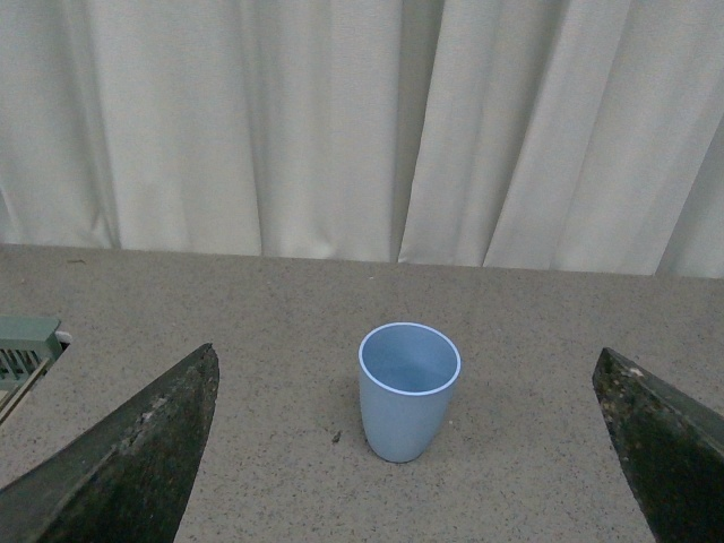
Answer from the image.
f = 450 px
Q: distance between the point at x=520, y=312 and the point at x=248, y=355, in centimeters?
34.4 cm
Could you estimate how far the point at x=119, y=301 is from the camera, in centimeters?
55.9 cm
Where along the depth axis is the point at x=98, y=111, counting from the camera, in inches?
22.0 in
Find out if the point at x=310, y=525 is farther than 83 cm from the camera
nope
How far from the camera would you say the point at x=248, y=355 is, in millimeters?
488 mm
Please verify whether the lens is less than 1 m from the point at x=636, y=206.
yep
